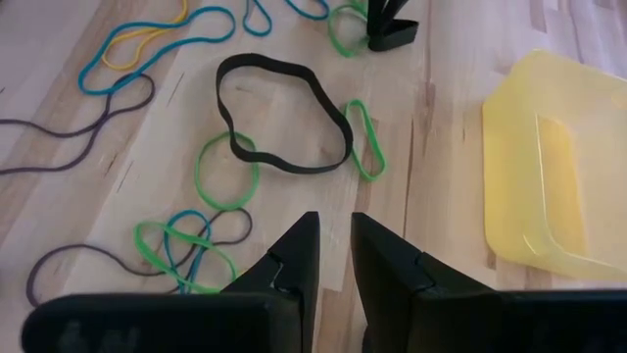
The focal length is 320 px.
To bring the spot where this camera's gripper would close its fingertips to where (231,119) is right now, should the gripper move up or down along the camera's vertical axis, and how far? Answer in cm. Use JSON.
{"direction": "up", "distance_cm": 6.4}

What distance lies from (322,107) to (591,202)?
11.23 inches

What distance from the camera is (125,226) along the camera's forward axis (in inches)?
8.52

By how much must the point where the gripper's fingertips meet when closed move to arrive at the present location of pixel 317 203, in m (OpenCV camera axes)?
(-0.006, 0.004, 0.144)

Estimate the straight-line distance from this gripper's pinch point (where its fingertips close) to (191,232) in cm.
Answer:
15.1

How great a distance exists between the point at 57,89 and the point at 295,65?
187mm

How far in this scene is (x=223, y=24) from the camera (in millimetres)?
296

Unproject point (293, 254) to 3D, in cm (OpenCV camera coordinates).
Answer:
(-0.4, 1.8, 7.3)

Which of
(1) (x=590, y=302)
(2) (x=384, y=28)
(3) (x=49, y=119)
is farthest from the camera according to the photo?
(2) (x=384, y=28)

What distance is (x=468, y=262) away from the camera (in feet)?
0.867

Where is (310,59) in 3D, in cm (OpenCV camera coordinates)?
(-0.2, -11.0, 30.4)

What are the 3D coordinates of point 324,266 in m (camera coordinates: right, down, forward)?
(0.009, 0.068, 0.237)

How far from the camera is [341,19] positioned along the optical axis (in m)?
0.332

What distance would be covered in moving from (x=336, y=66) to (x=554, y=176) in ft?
0.808

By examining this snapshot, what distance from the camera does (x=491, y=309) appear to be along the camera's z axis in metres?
0.041

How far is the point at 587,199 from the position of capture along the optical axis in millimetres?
317

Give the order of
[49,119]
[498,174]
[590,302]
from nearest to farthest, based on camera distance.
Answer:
[590,302] → [49,119] → [498,174]

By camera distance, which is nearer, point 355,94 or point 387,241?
point 387,241

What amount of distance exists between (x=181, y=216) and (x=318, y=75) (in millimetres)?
174

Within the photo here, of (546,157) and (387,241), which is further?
(546,157)

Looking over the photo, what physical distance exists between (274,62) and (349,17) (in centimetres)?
11.0

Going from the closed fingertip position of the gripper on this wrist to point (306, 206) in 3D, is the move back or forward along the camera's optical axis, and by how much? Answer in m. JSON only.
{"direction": "forward", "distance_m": 0.141}

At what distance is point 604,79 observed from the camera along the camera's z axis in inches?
11.58

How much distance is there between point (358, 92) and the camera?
30.3 cm

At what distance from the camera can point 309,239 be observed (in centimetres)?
8.2

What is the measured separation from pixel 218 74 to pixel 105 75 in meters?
0.088

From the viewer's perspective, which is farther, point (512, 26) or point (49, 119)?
point (512, 26)
